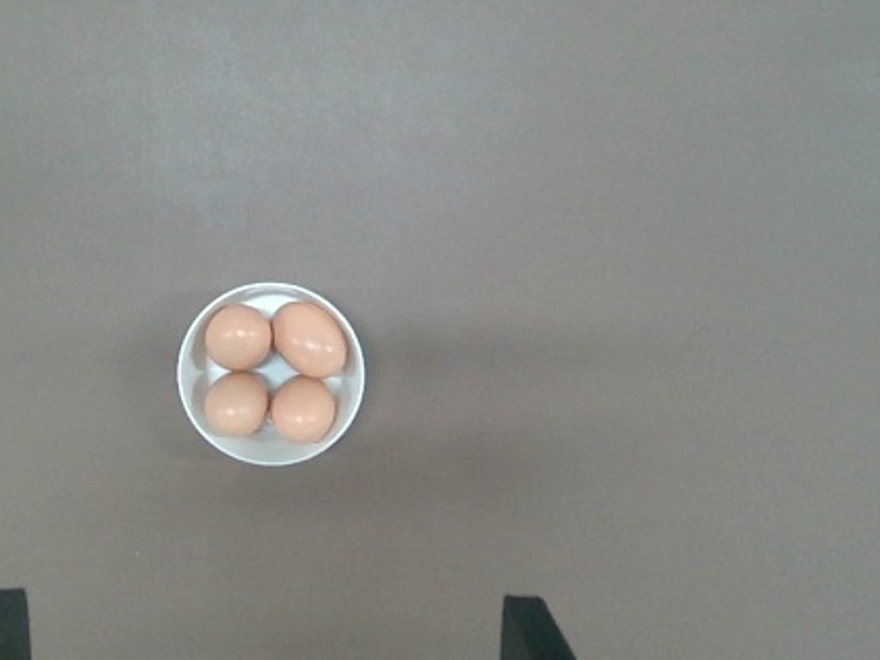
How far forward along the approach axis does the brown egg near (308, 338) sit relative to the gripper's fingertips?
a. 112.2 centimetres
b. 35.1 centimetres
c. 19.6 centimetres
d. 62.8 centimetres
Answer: b. 35.1 centimetres
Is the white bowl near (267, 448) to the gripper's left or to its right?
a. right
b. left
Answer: b. left
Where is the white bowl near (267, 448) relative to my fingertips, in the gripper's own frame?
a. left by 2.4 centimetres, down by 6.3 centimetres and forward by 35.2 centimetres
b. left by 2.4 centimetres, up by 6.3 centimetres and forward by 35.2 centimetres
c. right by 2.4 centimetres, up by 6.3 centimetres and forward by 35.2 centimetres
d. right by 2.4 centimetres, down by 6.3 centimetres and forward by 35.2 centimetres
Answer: a. left by 2.4 centimetres, down by 6.3 centimetres and forward by 35.2 centimetres
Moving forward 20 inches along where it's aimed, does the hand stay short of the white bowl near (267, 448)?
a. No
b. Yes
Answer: a. No
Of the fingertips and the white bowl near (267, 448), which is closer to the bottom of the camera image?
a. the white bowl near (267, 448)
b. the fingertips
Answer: b. the fingertips
